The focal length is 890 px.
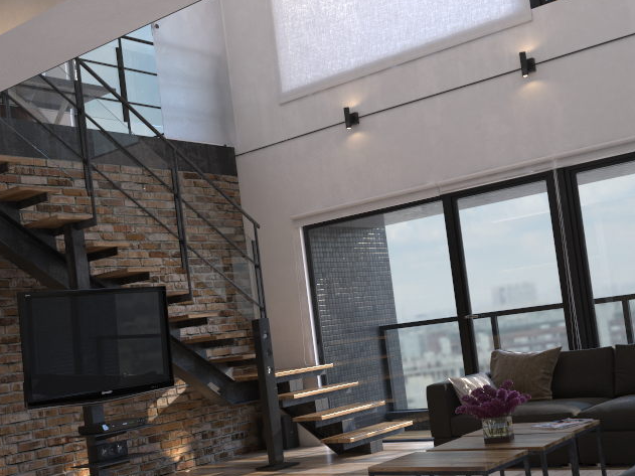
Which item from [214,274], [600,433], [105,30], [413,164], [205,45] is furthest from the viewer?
[205,45]

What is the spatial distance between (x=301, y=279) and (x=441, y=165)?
1805mm

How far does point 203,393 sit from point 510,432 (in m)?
3.65

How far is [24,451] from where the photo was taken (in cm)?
663

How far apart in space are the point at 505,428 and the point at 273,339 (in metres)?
4.36

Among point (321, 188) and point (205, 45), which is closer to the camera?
point (321, 188)

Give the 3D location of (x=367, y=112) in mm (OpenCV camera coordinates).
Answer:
(445, -1100, 7876)

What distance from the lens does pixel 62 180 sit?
23.9 feet

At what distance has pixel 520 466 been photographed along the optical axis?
5678 mm

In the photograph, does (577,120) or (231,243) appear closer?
(577,120)

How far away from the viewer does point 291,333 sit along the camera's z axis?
8.42m

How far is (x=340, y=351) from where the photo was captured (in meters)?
8.13

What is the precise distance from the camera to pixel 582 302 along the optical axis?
21.8 ft

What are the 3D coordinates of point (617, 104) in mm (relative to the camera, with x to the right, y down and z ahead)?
(2188, -977, 6452)

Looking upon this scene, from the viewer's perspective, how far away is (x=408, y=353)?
7665mm

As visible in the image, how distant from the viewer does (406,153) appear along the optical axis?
25.0 ft

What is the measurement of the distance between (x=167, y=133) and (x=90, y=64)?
2.84 ft

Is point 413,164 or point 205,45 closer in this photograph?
point 413,164

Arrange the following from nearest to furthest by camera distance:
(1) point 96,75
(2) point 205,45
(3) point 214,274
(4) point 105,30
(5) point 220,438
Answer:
(4) point 105,30 → (1) point 96,75 → (3) point 214,274 → (5) point 220,438 → (2) point 205,45

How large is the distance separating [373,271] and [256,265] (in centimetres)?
112

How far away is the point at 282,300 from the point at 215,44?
2.58 metres

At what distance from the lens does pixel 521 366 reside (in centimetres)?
617

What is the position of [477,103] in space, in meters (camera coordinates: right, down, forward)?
(1.29, -1.08, 7.19)
